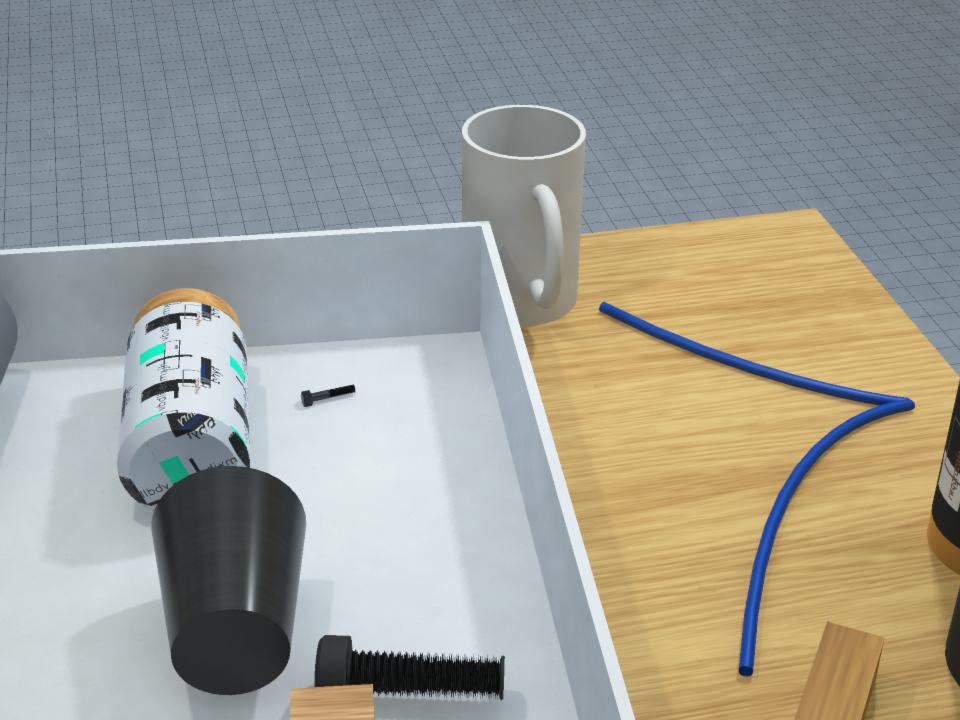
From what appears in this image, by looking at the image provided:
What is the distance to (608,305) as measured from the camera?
0.959 metres

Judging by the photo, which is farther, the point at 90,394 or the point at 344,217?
the point at 344,217

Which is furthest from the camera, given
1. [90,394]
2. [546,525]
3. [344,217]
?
[344,217]

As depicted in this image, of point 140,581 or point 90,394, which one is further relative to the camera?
point 90,394

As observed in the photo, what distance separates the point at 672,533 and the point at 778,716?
0.418 feet

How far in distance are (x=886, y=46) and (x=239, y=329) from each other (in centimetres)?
231.2

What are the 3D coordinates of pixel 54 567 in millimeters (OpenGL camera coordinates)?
(-206, -101, -764)

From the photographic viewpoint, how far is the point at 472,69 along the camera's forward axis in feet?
9.233

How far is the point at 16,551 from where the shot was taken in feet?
2.538

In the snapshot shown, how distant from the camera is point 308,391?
34.43 inches

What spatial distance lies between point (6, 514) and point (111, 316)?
14.9cm

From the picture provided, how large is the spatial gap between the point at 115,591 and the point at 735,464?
327 millimetres

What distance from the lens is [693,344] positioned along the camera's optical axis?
0.926m

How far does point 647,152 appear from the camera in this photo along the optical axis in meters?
2.550

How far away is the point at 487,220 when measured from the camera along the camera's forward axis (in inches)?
36.14

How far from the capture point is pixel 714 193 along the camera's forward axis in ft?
7.995

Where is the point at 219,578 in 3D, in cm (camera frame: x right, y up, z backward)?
(-11.0, -9.2, -66.6)
